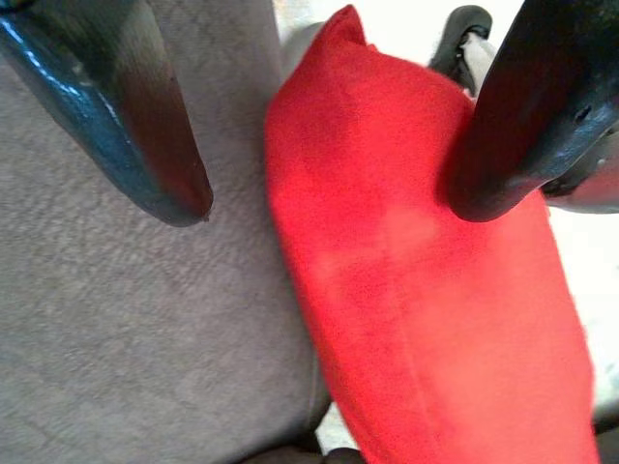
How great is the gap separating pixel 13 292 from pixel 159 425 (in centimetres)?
8.5

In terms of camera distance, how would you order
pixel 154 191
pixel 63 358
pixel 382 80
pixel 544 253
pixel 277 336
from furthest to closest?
1. pixel 277 336
2. pixel 63 358
3. pixel 544 253
4. pixel 382 80
5. pixel 154 191

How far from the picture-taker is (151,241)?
0.140m

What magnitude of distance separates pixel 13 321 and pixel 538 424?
0.180 metres

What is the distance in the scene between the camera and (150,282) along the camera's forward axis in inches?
5.67

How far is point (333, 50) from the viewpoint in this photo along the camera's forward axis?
0.330ft

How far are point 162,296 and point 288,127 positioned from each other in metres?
0.086

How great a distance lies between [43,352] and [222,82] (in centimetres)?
11.8

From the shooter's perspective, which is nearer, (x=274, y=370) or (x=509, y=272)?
(x=509, y=272)

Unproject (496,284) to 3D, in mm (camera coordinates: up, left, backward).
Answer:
(-16, -54, -112)

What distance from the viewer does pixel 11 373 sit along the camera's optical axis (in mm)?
135

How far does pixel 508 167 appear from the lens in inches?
2.99

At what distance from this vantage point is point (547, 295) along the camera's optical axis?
0.397 ft

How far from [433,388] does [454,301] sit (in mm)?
28

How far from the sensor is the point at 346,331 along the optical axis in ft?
0.390

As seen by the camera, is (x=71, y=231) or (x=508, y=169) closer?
(x=508, y=169)

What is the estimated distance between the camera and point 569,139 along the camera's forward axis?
0.210 ft

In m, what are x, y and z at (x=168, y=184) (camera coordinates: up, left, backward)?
(0.009, 0.028, -0.074)

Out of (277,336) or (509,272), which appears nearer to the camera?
(509,272)

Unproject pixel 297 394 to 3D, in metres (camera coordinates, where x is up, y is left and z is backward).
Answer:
(-0.091, 0.009, -0.212)

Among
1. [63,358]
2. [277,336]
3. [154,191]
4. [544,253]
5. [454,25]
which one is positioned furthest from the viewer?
[454,25]

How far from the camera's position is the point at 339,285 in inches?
4.42

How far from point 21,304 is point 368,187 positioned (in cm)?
12.1
